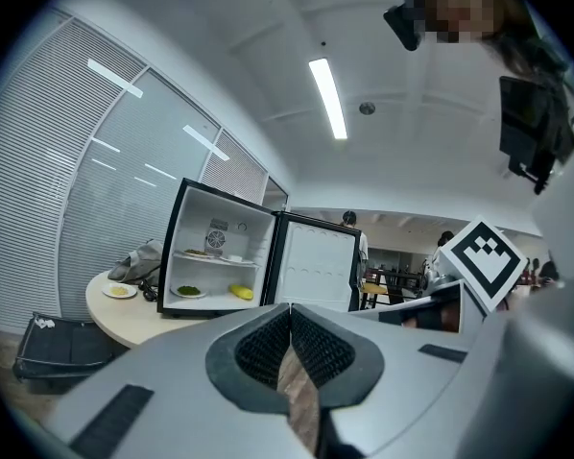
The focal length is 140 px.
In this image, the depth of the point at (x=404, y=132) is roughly 5.7 feet.
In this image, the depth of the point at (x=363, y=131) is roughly 6.6 feet.
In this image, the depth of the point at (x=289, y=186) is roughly 10.4 feet.
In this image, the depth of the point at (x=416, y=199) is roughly 6.6 feet.
